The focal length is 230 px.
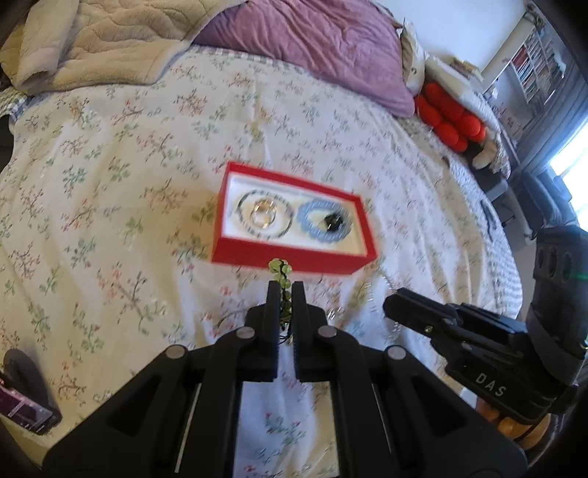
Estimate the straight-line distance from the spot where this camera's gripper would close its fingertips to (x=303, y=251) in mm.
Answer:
88

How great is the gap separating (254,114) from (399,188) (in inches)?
13.22

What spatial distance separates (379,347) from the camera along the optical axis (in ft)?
0.824

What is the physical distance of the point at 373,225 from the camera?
0.350 meters

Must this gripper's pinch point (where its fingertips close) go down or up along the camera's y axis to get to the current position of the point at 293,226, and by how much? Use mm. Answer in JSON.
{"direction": "up", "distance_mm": 41}

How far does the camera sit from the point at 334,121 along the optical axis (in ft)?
1.413

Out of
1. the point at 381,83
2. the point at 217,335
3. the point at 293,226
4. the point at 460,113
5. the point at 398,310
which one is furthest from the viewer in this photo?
the point at 460,113

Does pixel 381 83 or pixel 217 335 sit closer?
pixel 217 335

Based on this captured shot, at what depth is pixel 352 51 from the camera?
1.734 feet

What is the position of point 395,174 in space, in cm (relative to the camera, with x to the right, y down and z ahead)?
(25.4, -13.1, 46.3)

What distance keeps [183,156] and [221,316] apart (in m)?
0.206

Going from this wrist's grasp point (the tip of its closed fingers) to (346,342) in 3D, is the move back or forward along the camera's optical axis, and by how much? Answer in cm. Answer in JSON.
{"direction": "back", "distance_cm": 6.0}

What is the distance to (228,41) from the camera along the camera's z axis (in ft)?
1.396

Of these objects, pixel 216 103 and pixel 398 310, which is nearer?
pixel 398 310

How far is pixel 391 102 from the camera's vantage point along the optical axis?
2.148ft

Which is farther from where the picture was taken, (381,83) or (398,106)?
(398,106)

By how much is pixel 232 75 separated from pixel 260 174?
27.1cm

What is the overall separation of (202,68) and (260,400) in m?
0.521

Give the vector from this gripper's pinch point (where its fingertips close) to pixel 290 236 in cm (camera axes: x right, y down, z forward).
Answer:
(0.7, -3.0, 10.8)

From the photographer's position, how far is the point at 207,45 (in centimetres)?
42.2

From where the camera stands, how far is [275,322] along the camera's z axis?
0.085 meters

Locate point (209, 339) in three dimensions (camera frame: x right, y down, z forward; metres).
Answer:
(-0.070, 0.101, 0.186)

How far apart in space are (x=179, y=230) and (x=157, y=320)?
96mm

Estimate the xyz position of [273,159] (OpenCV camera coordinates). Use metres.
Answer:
(-0.017, -0.109, 0.331)

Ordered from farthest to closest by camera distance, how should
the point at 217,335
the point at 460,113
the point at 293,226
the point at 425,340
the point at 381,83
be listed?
the point at 460,113, the point at 381,83, the point at 425,340, the point at 293,226, the point at 217,335

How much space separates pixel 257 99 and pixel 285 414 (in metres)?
0.461

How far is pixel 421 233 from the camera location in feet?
1.338
